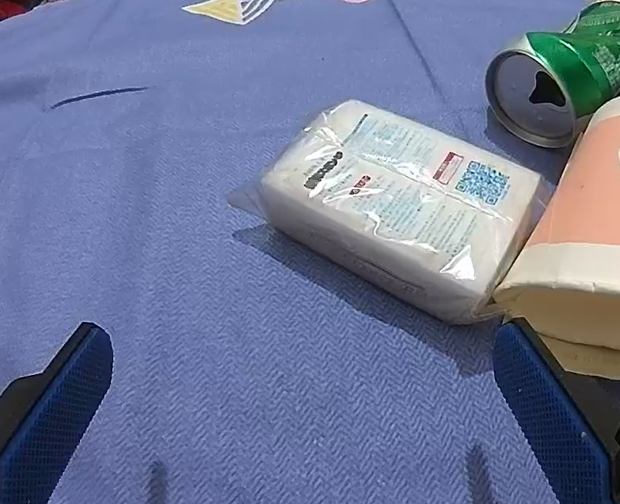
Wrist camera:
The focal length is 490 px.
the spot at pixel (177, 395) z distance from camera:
0.169 meters
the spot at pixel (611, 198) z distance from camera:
0.135 meters
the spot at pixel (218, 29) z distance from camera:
0.354 meters
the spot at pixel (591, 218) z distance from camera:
0.137 meters
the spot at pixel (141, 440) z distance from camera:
0.159 meters
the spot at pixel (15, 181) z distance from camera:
0.250 meters
